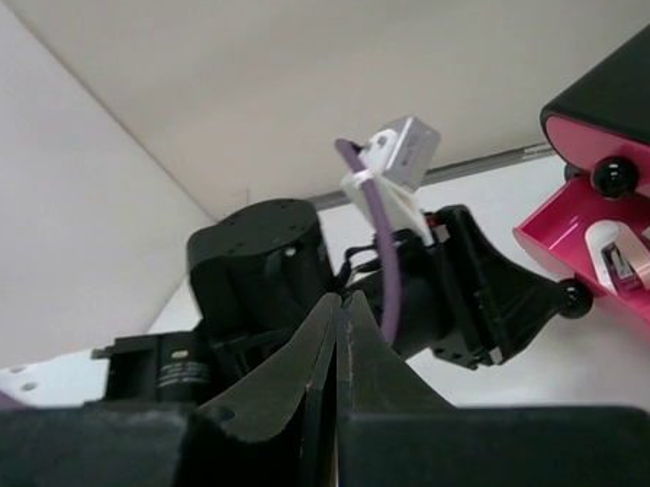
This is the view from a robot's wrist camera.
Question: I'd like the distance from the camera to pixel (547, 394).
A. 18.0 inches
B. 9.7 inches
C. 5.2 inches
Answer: A.

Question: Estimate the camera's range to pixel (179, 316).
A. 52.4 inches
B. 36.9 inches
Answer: B.

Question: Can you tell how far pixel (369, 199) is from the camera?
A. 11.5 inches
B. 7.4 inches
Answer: A.

